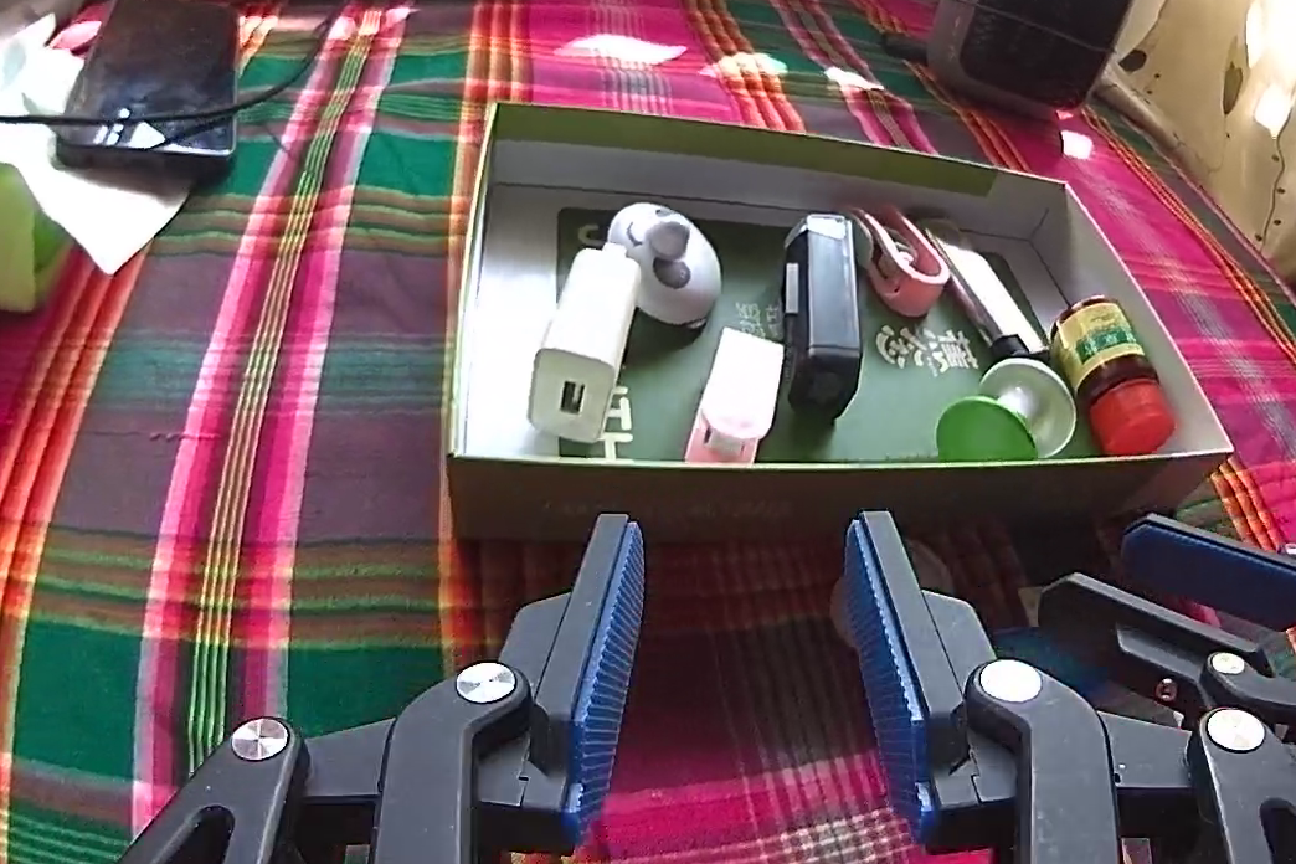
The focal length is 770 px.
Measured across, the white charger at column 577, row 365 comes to 2.0 centimetres.
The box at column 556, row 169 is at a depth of 26.7 centimetres.
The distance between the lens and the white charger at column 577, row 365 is 17.9 centimetres.
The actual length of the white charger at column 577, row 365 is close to 5.3 centimetres.
